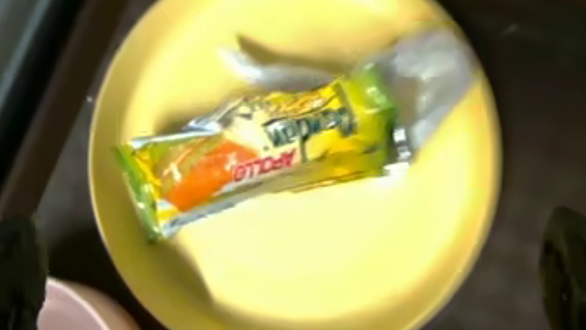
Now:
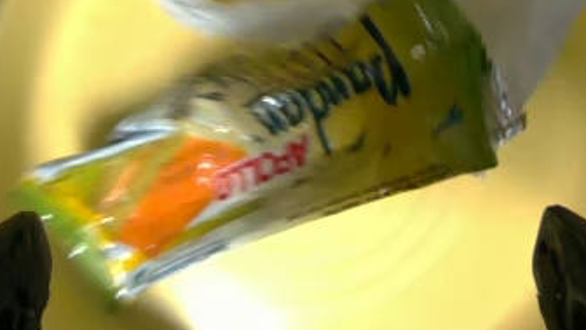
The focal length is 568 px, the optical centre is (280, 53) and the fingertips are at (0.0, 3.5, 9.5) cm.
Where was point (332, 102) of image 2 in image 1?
[313, 131]
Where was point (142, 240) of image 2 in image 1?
[180, 200]
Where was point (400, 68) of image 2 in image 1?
[353, 118]
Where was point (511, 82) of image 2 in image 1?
[410, 140]
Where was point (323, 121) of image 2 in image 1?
[305, 142]
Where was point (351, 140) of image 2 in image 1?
[318, 154]
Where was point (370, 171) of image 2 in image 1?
[324, 172]
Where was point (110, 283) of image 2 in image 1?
[155, 224]
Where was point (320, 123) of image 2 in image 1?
[303, 142]
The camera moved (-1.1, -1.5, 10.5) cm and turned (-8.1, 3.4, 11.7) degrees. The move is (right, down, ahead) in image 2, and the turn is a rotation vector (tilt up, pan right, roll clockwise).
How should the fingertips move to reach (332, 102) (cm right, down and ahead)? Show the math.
In image 1: (313, 131)
Lens distortion: small
With the camera's turn undone = (313, 131) rotated by (8.1, -3.4, -11.7) degrees = (286, 46)
Disparity in y = 46 − 102 = -56 px
Pixels from centre = 46 − 53 = -7 px
Depth = (focal length × move down − pixels from centre × move ahead) / disparity = (568 × (-1.5) − (-7) × 10.5) / (-56) = (-852 − (-73.5)) / (-56) = -778.5 / (-56) = 13.9 cm
Right of the camera = (x − centre x) × depth / focal length = (332 − 280) × 13.9 / 568 = 1.3 cm
Down from the camera = (y − centre y) × depth / focal length = (102 − 53) × 13.9 / 568 = 1.2 cm
From the fingertips = (right, down, depth) − fingertips = (1.3, 1.2, 13.9) − (0.0, 3.5, 9.5) = (1.3, -2.3, 4.4) cm
Would the fingertips close on that exact spot? no
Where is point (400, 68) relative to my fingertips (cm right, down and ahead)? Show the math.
In image 1: (353, 118)
Lens distortion: small
With the camera's turn undone = (353, 118) rotated by (8.1, -3.4, -11.7) degrees = (322, 25)
Disparity in x = 322 − 400 = -78 px
Pixels from centre = 322 − 280 = 42 px
Depth = (focal length × move right − pixels from centre × move ahead) / disparity = (568 × (-1.1) − 42 × 10.5) / (-78) = (-624.8 − 441) / (-78) = -1065.8 / (-78) = 13.7 cm
Right of the camera = (x − centre x) × depth / focal length = (400 − 280) × 13.7 / 568 = 2.9 cm
Down from the camera = (y − centre y) × depth / focal length = (68 − 53) × 13.7 / 568 = 0.4 cm
From the fingertips = (right, down, depth) − fingertips = (2.9, 0.4, 13.7) − (0.0, 3.5, 9.5) = (2.9, -3.1, 4.2) cm
Would the fingertips close on that exact spot? no
